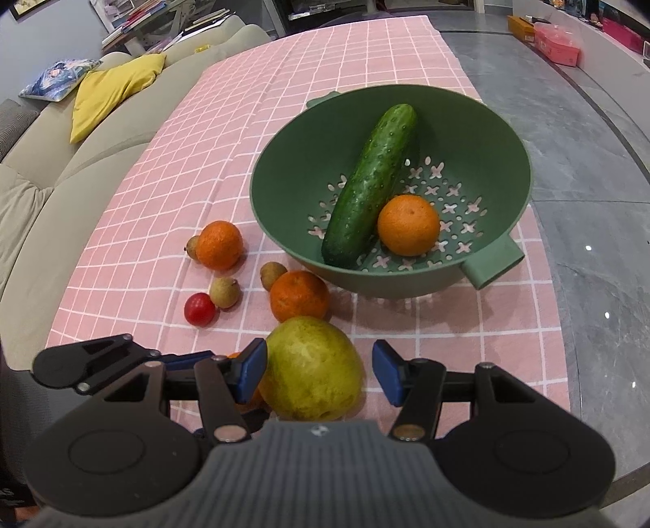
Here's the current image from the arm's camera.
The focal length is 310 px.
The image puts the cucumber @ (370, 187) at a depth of 221 mm.
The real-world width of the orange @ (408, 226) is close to 46 mm.
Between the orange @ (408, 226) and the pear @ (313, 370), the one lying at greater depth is the orange.
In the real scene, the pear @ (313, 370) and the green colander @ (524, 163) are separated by 183 mm, point to point.
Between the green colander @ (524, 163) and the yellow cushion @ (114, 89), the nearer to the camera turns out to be the green colander.
